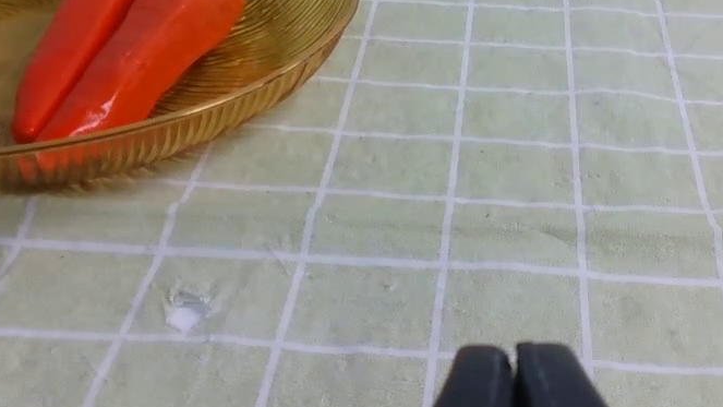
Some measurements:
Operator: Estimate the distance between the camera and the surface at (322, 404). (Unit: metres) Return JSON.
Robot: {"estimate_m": 0.300}
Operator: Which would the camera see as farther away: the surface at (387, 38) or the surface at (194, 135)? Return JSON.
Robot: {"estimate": "surface at (387, 38)"}
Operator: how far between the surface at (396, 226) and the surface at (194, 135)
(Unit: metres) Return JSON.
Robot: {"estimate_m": 0.080}
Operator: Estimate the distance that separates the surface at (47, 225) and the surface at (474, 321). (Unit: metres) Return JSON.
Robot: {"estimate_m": 0.158}
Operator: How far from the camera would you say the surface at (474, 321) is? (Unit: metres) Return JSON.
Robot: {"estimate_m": 0.323}
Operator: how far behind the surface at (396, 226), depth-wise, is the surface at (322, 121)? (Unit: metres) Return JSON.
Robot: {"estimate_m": 0.056}
